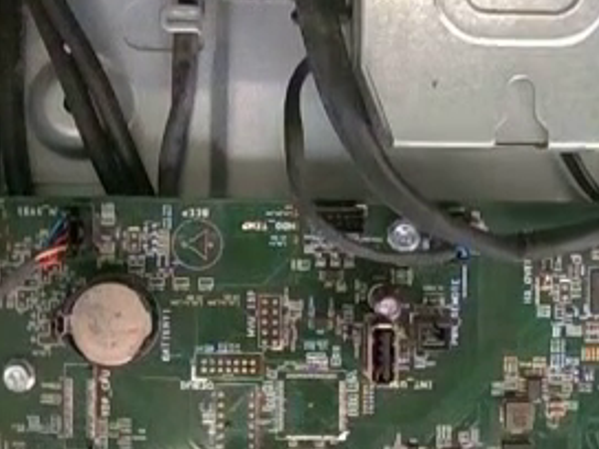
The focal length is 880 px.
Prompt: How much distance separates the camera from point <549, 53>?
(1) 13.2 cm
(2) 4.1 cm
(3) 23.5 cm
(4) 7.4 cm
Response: 1

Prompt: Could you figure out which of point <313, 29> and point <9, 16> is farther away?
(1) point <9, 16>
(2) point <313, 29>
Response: 1

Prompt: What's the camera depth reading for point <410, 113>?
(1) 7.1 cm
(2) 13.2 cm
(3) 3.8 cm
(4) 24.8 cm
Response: 2

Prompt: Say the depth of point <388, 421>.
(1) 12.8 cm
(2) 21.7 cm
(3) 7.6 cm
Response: 2

